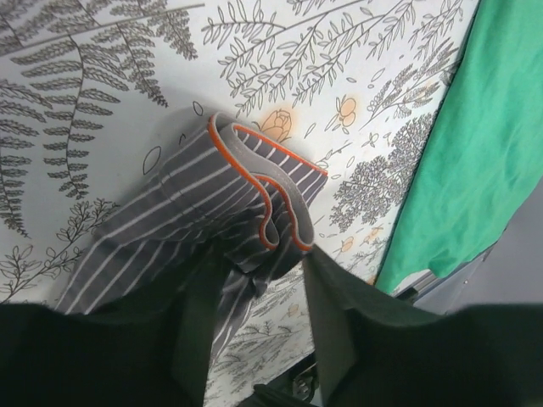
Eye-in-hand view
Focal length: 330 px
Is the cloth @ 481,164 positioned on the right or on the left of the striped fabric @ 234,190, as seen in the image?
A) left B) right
B) right
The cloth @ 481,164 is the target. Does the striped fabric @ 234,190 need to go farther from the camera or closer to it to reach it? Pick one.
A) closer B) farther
B) farther
